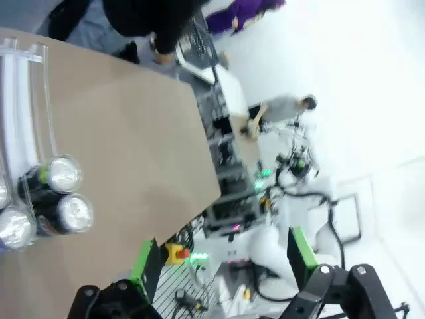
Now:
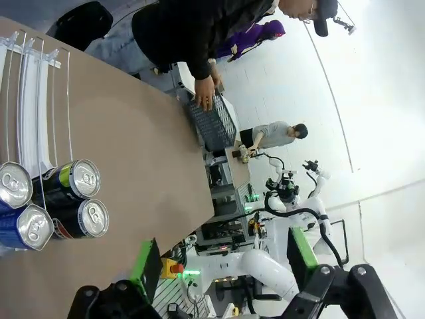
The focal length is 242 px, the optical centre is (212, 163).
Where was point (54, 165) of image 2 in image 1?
[39, 162]
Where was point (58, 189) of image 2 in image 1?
[39, 186]
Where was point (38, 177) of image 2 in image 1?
[23, 176]
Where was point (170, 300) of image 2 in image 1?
[178, 286]
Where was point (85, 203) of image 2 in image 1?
[66, 198]
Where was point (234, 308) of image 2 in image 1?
[245, 290]
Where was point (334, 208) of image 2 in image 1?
[346, 182]
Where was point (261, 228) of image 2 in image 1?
[272, 207]
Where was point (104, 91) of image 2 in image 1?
[92, 79]
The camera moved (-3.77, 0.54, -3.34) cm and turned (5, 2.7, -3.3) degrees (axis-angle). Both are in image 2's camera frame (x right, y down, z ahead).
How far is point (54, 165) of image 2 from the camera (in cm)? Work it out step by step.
Match in image 1: (39, 162)
Lens distortion: too large to triangulate
Depth by eye: about 40.3 cm
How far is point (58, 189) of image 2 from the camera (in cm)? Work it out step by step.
Match in image 1: (39, 186)
Lens distortion: too large to triangulate
Depth by eye: about 29.6 cm
